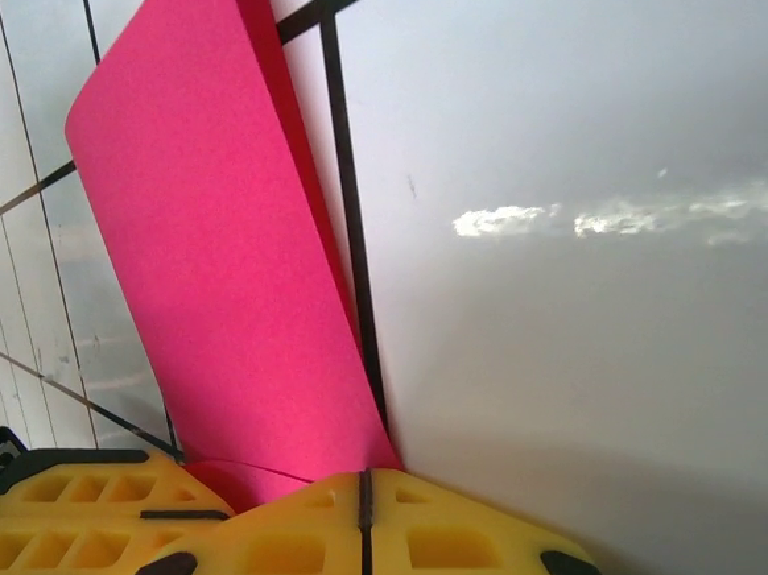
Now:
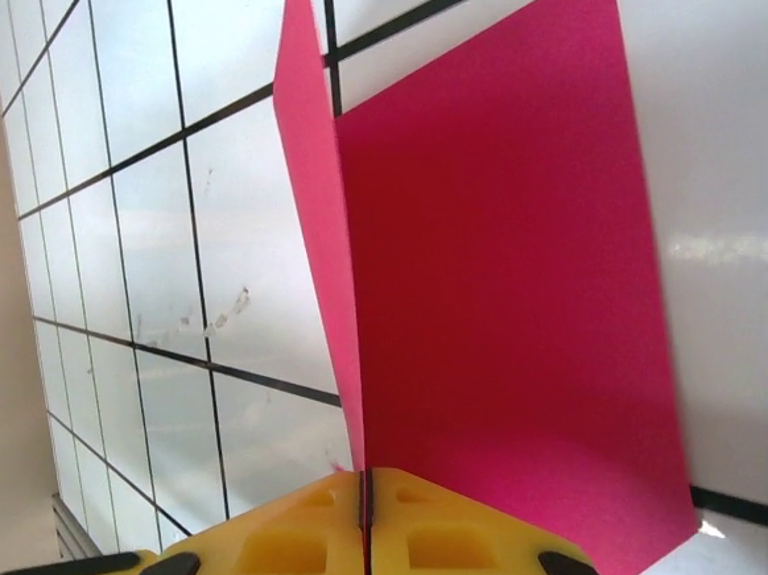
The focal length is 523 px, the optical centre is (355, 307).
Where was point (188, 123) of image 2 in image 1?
[41, 181]
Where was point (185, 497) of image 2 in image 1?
hidden
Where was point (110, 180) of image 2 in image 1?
[2, 220]
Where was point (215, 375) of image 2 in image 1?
[91, 411]
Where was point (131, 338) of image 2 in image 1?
[36, 369]
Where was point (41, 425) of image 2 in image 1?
out of view
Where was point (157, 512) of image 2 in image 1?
hidden
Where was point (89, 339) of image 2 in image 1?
[11, 366]
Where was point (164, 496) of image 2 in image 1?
hidden
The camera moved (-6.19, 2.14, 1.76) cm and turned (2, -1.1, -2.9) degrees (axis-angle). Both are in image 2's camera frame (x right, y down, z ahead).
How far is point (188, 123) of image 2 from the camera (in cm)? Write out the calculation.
Match in image 1: (41, 181)
Lens distortion: small
With the camera's turn undone = (41, 181) rotated by (-2, 1.1, 2.9) degrees = (63, 186)
Shift in x = 63 - 188 = -125 px
Pixels from centre = 63 - 355 = -292 px
Depth = (focal length * move right - pixels from centre * move ahead) / shift = (523 * (-6.19) - (-292) * 1.76) / (-125) = (-3237.37 - (-513.92)) / (-125) = -2723.45 / (-125) = 21.8 cm
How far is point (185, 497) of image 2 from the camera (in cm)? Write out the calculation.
Match in image 1: hidden, so can't triangulate
Depth by eye ≈ 27.8 cm
